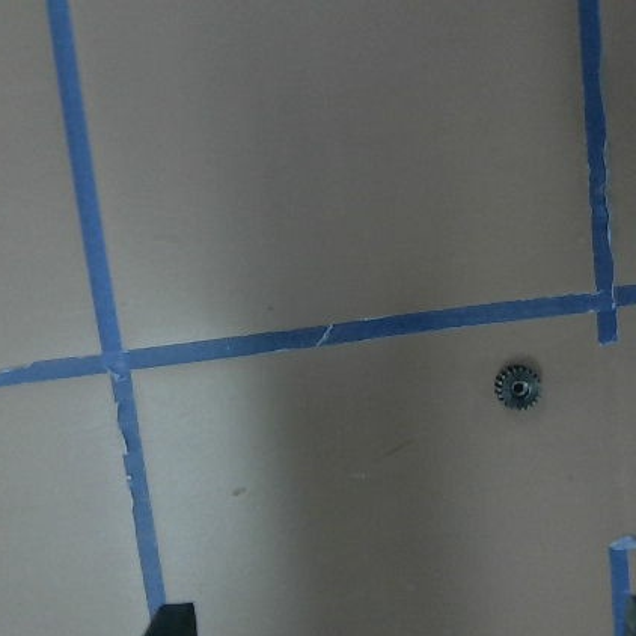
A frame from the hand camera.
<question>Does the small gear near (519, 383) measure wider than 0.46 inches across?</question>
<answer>yes</answer>
